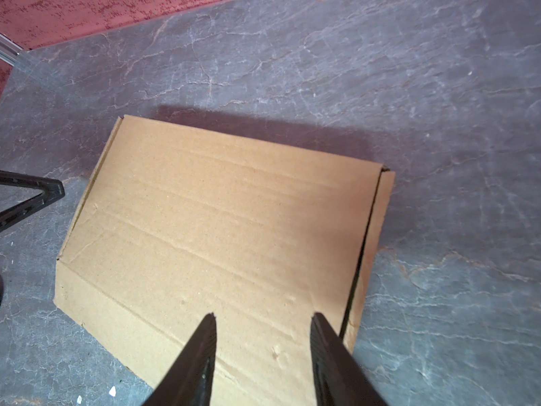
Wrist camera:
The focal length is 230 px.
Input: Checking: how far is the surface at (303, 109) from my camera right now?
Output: ~0.244 metres
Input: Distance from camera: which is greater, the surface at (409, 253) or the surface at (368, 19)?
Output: The surface at (368, 19)
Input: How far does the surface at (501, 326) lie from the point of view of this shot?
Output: ~0.164 metres
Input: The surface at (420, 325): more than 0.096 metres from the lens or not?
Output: Yes
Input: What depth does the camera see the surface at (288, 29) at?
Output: ~0.273 metres
